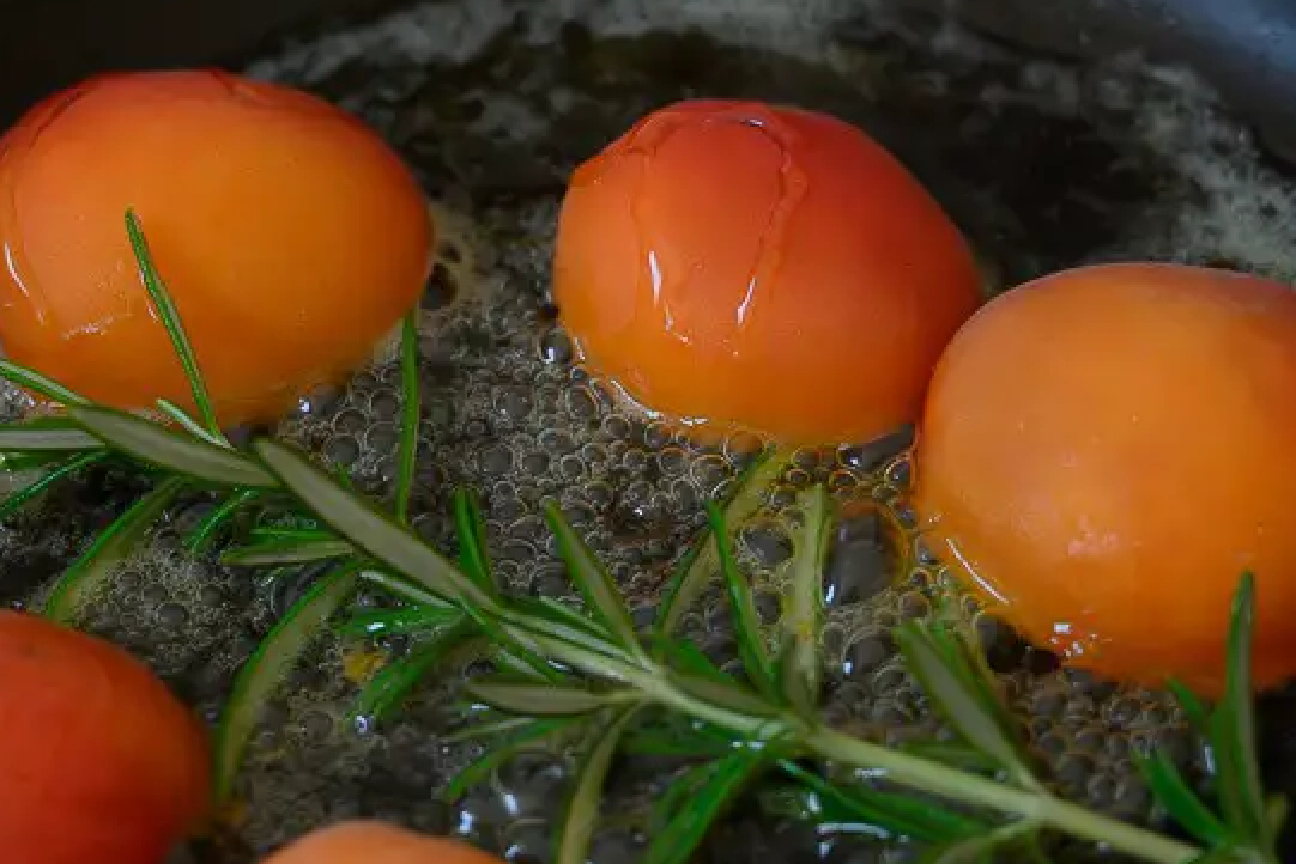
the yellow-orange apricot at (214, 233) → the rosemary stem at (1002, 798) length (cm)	10.4
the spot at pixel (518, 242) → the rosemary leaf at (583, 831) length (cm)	9.4
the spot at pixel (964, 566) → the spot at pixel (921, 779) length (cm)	4.0
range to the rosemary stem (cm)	32.0
